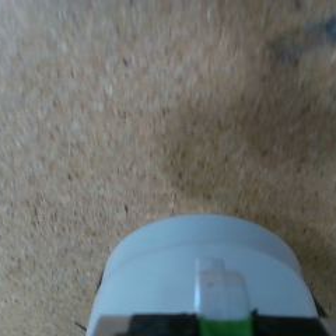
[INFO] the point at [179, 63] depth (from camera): 16.9 cm
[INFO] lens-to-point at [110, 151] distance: 19.5 cm
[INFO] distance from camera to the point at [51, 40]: 16.3 cm
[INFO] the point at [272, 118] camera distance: 18.5 cm
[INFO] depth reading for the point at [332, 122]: 18.6 cm
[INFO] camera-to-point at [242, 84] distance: 17.5 cm
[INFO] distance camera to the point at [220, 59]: 16.8 cm
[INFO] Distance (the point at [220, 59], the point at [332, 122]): 5.9 cm
